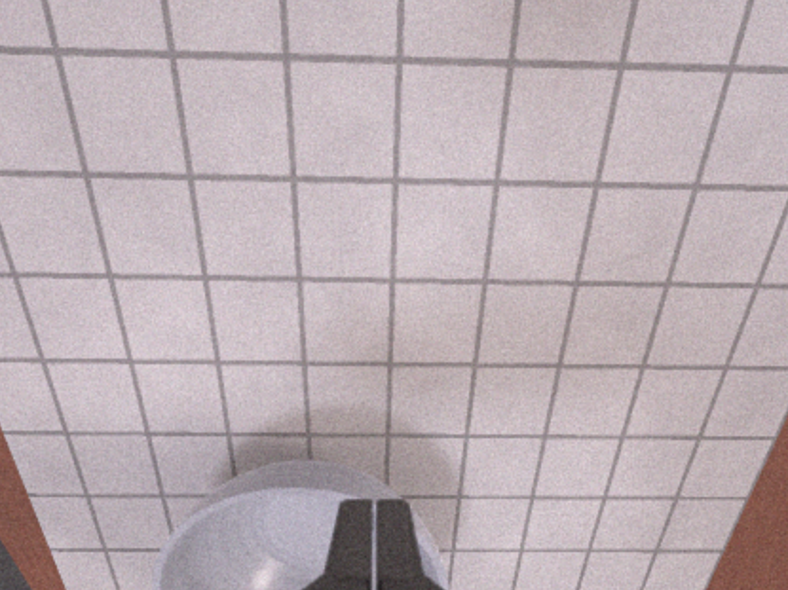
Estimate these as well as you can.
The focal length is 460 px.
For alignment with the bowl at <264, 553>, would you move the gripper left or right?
Left, I think.
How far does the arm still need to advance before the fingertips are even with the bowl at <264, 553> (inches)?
That'd be 2.6 in.
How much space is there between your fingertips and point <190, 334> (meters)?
It measures 0.104 m.
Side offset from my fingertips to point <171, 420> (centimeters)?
I'd say 8.6 cm to the left.
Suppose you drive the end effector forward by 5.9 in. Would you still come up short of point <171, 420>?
no
